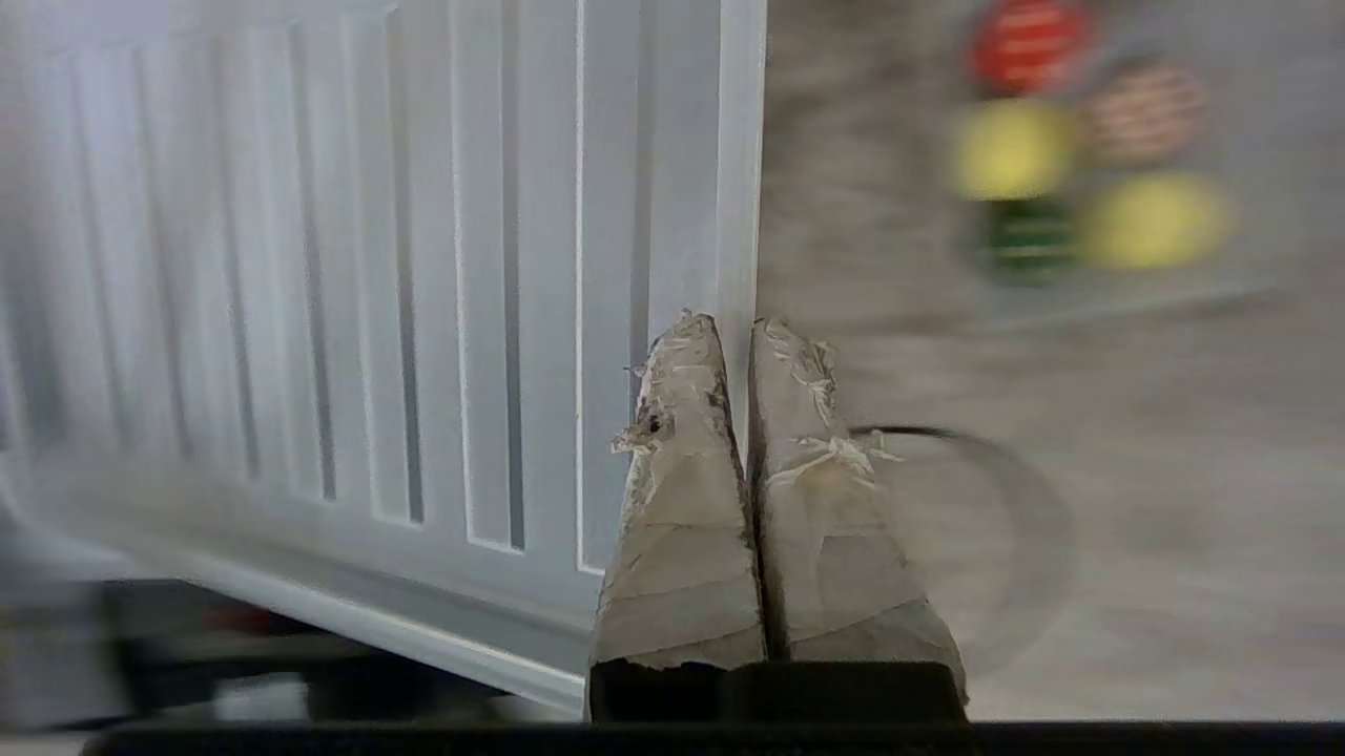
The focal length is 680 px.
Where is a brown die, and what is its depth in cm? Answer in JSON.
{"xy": [1146, 110], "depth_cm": 45.1}
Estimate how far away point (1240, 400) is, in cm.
53.6
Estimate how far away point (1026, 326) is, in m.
0.529
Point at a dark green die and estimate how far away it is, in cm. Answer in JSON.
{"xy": [1026, 237], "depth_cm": 49.9}
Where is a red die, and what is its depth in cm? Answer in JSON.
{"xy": [1031, 44], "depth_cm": 44.4}
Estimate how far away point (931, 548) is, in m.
0.623
